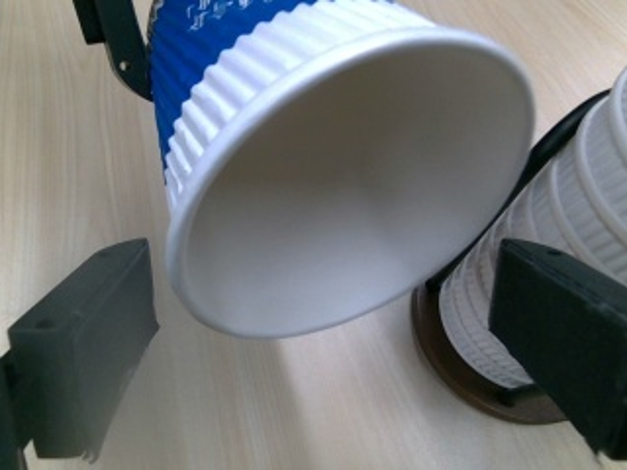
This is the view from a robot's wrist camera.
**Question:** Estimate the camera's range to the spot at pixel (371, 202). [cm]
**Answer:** 12.1

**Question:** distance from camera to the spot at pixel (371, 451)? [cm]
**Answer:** 21.0

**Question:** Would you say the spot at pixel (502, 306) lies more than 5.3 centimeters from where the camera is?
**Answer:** yes

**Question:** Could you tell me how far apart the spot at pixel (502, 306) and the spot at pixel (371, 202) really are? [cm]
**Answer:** 4.3

